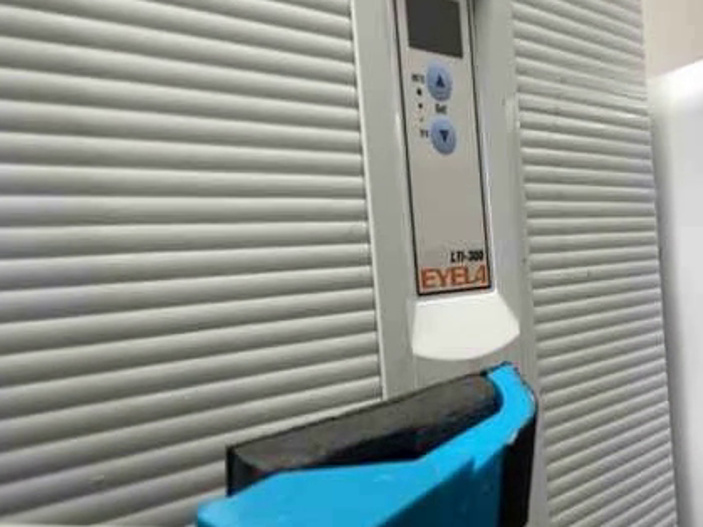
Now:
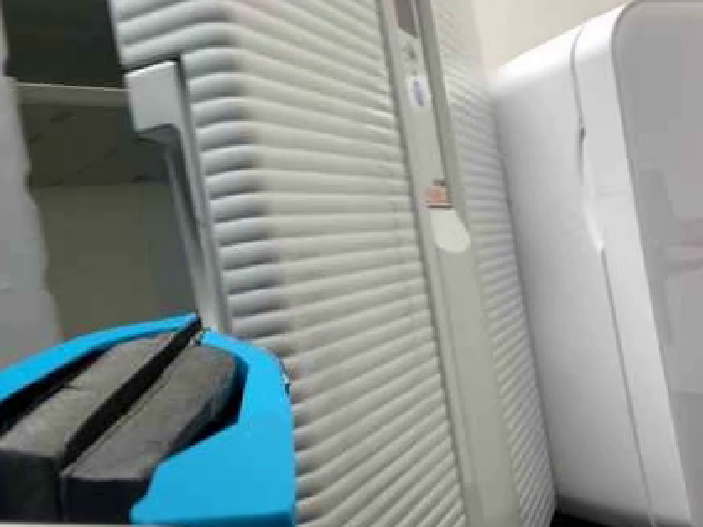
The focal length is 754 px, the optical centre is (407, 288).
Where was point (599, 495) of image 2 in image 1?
out of view
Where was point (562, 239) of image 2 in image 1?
out of view
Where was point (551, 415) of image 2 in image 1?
out of view
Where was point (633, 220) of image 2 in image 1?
out of view
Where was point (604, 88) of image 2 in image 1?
out of view
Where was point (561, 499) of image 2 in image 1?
out of view
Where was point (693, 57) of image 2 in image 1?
out of view
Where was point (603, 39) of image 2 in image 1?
out of view
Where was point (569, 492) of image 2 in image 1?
out of view
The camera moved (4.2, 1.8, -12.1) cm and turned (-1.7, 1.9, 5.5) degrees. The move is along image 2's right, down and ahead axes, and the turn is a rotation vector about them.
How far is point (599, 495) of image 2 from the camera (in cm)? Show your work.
Match in image 1: out of view, so can't triangulate
Estimated depth ≈ 47.8 cm
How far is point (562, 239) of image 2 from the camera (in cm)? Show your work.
Match in image 1: out of view, so can't triangulate
Estimated depth ≈ 46.0 cm
